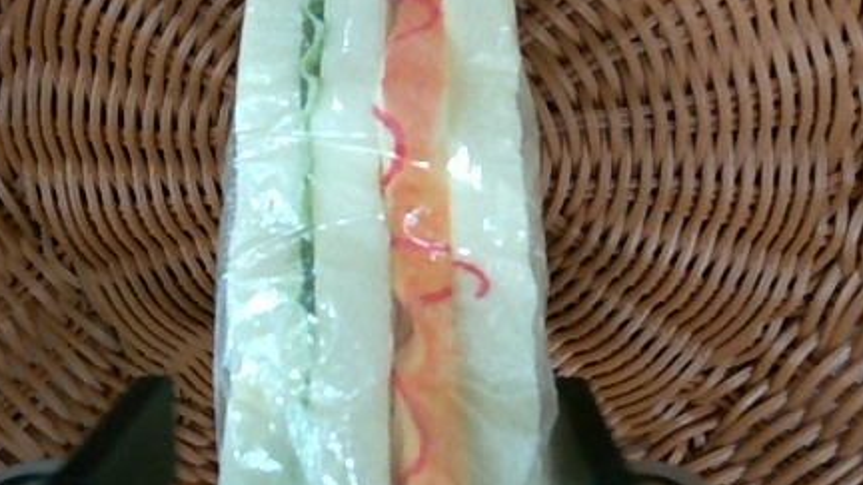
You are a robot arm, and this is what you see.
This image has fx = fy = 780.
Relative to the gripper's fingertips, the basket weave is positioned 8.7cm to the right, 7.0cm up and 3.0cm forward.
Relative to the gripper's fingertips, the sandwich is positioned 0.5cm to the right, 4.2cm up and 3.8cm back.
